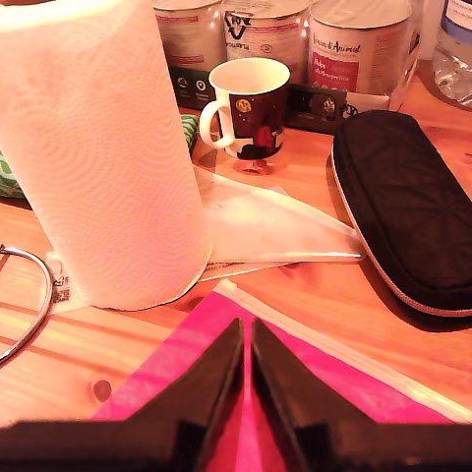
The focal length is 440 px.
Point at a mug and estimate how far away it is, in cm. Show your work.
Location: (249, 84)
Edges: (238, 156), (249, 58)
Size in the image = sqrt((249 - 238)**2 + (156 - 58)**2) = 99 px
Physical size ~ 10.7 cm
Depth = focal length * physical size / size in the image = 440 * 10.7 / 99 = 47.6 cm
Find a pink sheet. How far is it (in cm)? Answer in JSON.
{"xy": [247, 447], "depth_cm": 27.0}
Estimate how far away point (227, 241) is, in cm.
39.7
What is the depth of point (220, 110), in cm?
44.7
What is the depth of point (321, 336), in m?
0.32
